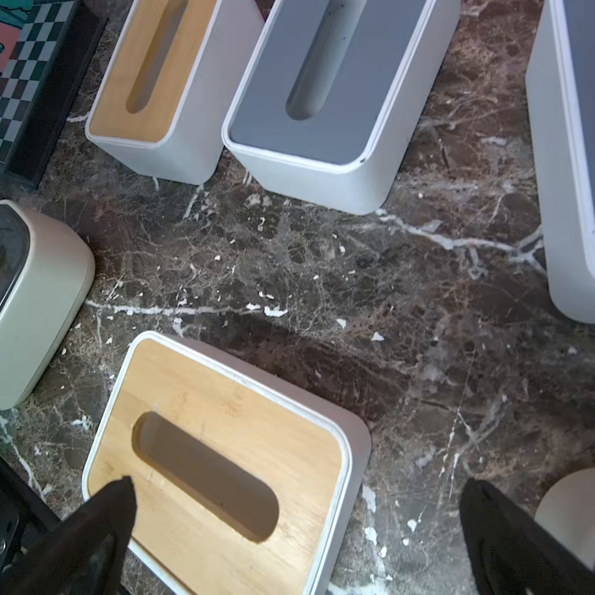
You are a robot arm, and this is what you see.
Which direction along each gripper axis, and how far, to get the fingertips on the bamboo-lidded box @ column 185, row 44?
left: 10.1cm; up: 15.0cm; forward: 29.9cm

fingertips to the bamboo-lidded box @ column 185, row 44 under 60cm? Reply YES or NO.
YES

